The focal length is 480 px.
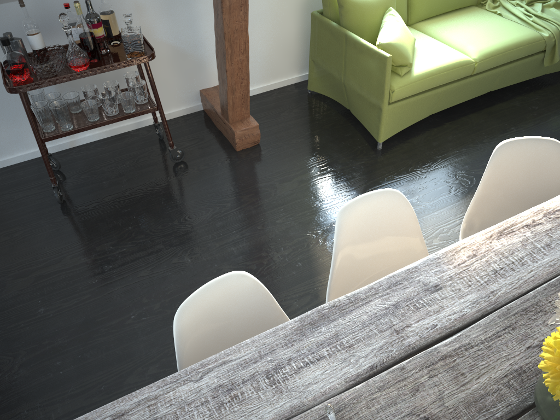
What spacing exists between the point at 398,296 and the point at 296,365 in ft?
1.10

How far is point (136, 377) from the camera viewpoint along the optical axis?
199 cm

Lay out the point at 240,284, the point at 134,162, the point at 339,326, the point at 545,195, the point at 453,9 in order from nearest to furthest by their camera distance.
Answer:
1. the point at 339,326
2. the point at 240,284
3. the point at 545,195
4. the point at 134,162
5. the point at 453,9

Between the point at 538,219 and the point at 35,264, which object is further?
the point at 35,264

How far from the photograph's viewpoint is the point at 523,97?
11.5ft

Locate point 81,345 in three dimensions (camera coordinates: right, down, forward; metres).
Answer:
(-0.87, 0.59, 2.12)

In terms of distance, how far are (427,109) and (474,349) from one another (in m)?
2.29

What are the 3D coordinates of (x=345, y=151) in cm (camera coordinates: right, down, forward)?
(42, -38, 310)

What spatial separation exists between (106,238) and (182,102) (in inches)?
50.1

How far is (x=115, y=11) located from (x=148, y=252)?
4.86ft

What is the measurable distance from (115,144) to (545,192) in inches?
102

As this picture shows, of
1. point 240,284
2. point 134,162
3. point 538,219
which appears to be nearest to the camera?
point 240,284

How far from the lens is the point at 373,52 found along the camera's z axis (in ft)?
9.23

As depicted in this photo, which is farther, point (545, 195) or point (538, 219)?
point (545, 195)

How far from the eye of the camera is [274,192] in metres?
2.83

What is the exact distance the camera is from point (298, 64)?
3.72 metres

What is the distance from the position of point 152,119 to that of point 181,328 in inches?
96.0

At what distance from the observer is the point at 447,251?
54.8 inches

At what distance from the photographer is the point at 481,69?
313cm

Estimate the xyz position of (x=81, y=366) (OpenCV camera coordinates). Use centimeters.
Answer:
(-84, 66, 204)

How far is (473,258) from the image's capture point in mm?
1365

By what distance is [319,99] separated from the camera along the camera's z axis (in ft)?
11.8

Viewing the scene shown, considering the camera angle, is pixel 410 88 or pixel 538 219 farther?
pixel 410 88
